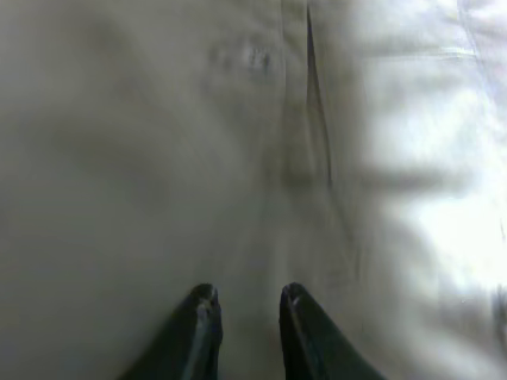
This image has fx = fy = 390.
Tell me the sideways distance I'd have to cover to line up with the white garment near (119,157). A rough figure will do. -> 7 cm to the left, more or less.
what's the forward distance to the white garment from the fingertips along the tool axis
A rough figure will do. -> Around 11 cm forward.
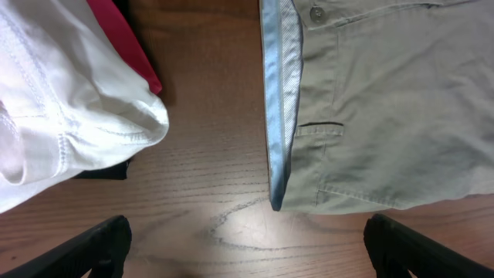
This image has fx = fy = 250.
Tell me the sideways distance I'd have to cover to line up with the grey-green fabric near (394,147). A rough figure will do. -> 17 cm to the right, more or less.
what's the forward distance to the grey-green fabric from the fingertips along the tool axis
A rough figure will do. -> Around 19 cm forward.
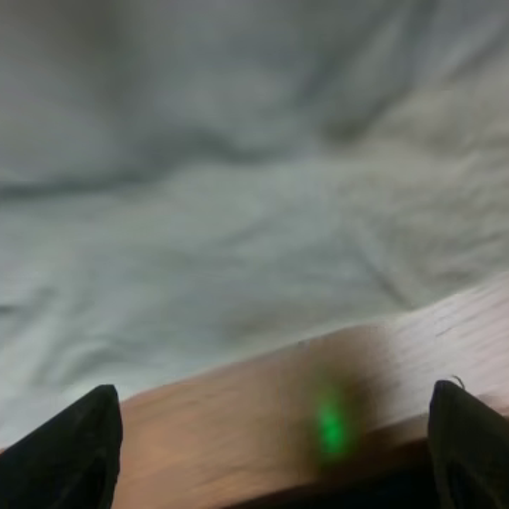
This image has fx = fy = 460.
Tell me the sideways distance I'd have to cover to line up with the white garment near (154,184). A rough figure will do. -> 3 cm to the left, more or less.
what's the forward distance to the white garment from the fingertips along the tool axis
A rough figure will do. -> Around 6 cm forward.
